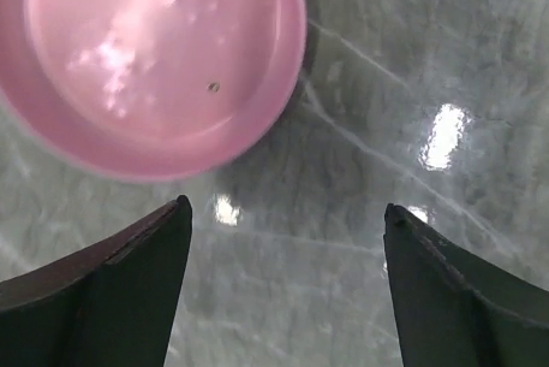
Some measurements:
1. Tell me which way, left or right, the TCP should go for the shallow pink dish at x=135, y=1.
left
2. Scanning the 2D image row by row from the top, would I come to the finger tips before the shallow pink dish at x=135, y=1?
no
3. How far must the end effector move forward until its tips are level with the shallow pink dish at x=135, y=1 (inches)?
3.1
